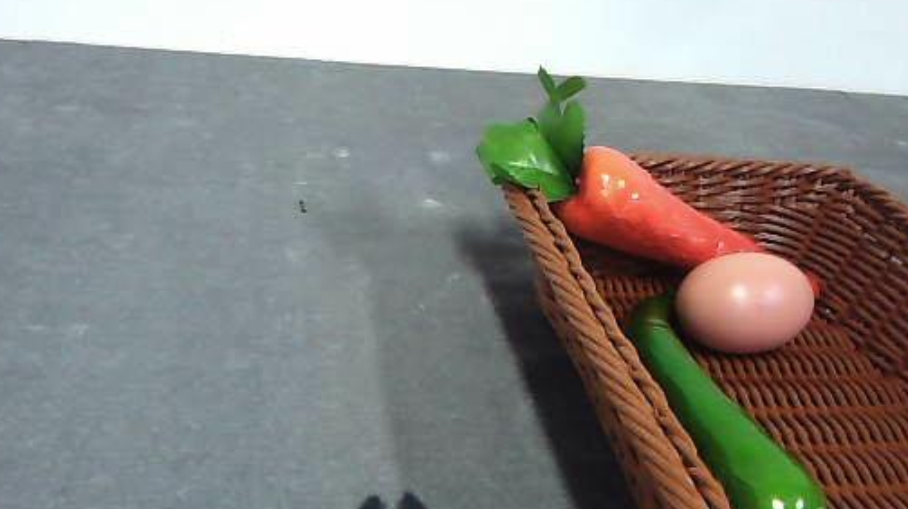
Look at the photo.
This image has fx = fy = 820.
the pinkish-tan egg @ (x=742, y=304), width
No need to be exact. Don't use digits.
fifty-seven millimetres
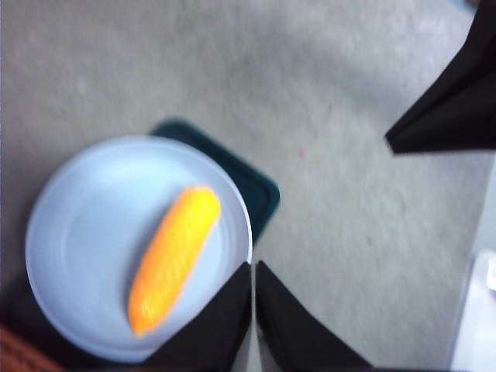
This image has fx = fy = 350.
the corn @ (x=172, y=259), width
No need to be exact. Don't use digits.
forty-five millimetres
